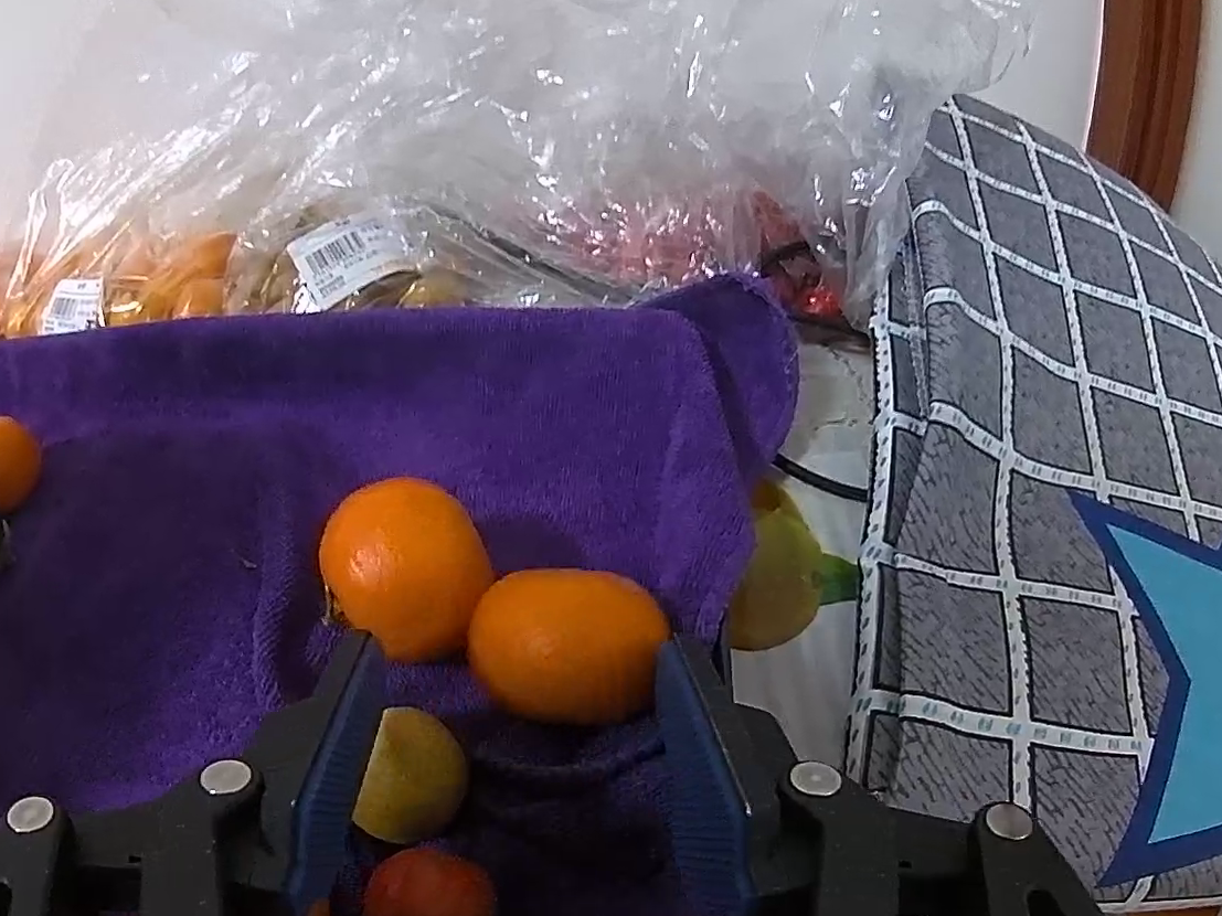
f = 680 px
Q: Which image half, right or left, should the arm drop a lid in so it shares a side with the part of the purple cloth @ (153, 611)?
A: left
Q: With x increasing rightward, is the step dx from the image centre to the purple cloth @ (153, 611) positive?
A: no
